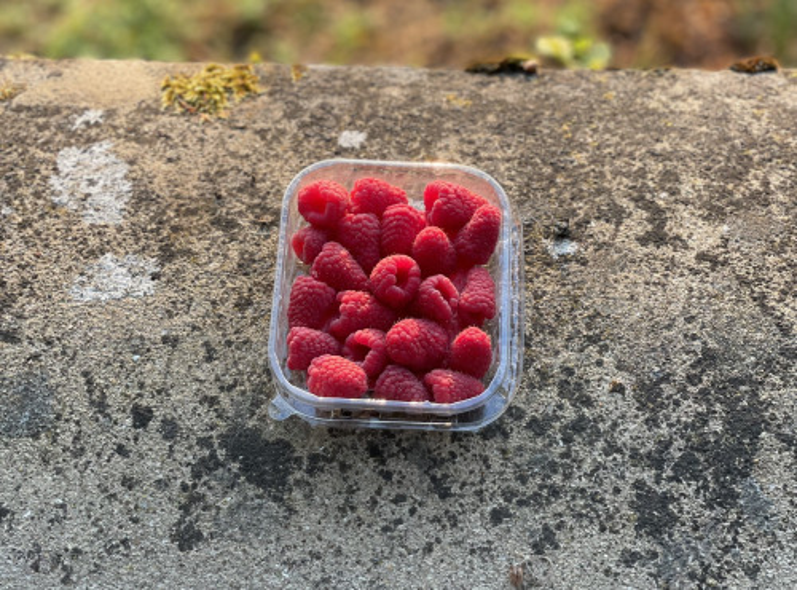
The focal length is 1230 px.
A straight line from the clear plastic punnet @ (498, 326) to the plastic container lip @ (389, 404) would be seven centimetres long.
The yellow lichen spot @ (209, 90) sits seventy centimetres from the camera.
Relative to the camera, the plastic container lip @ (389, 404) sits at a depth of fifty-four centimetres.
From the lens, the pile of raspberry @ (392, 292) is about fifty-six centimetres away.
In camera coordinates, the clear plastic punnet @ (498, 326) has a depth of fifty-eight centimetres.
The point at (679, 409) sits fifty-eight centimetres from the camera.
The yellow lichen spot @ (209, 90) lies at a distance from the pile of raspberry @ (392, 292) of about twenty-one centimetres.
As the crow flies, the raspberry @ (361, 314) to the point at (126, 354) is twelve centimetres.
